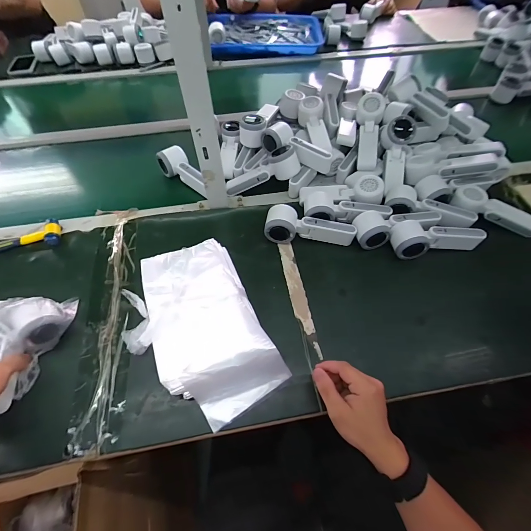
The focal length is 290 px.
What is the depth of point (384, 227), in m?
0.527
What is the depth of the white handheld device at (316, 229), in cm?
55.6
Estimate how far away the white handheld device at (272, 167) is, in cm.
61.9
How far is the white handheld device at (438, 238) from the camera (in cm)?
52.7
